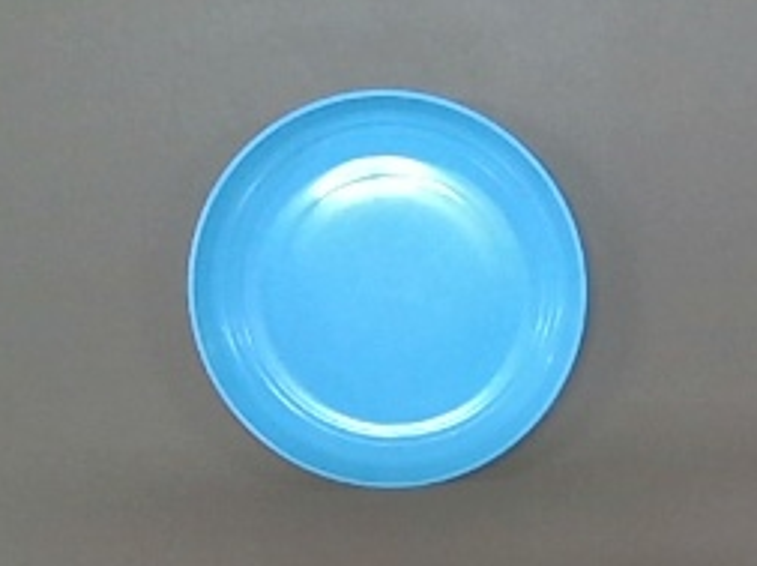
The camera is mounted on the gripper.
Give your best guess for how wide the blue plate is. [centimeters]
Approximately 19.7 centimeters
